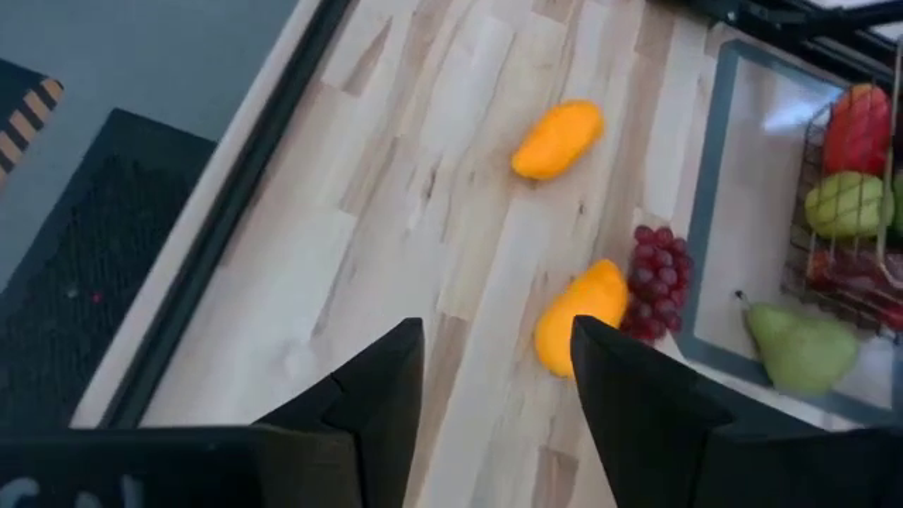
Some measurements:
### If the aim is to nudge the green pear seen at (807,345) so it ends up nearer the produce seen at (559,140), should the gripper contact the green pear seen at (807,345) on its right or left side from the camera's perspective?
Right

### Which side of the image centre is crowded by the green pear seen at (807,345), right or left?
Right

